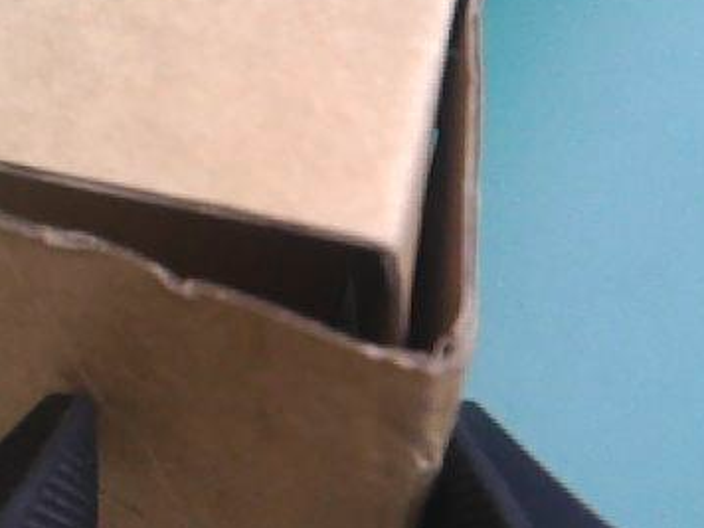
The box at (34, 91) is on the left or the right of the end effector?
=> left
